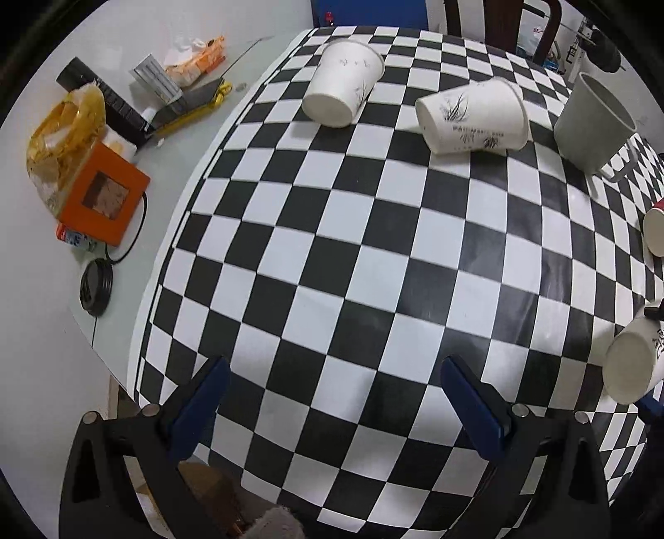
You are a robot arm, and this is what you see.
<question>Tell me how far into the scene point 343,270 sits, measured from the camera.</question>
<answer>Maybe 19.7 cm.</answer>
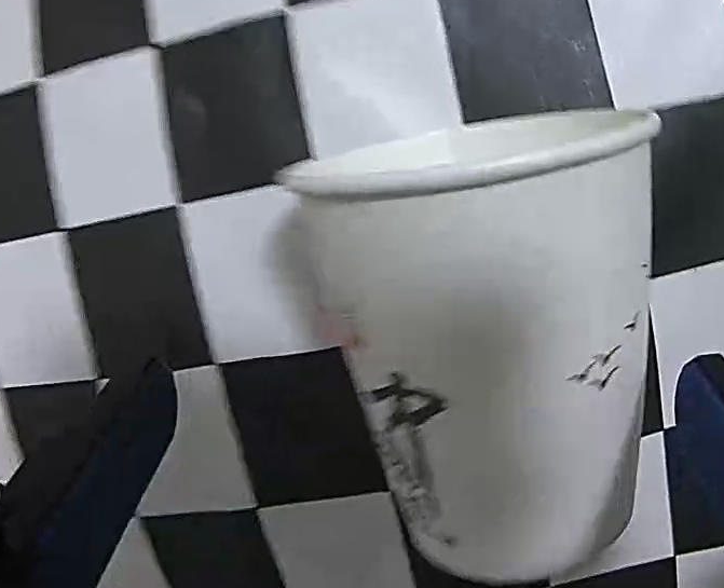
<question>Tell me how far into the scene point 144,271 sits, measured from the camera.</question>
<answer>Maybe 18.7 cm.</answer>
